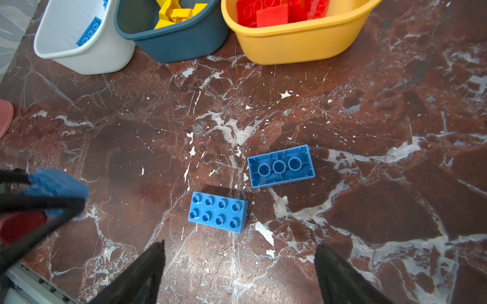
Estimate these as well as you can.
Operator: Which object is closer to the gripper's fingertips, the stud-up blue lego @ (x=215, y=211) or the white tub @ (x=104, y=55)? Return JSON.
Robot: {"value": "stud-up blue lego"}
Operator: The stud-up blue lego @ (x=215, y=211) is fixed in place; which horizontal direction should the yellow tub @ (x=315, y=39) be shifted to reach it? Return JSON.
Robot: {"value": "left"}
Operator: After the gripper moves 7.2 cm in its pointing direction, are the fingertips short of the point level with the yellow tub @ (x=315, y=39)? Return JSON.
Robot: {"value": true}
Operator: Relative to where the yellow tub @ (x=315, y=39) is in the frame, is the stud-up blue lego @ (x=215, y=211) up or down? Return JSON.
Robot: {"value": "down"}
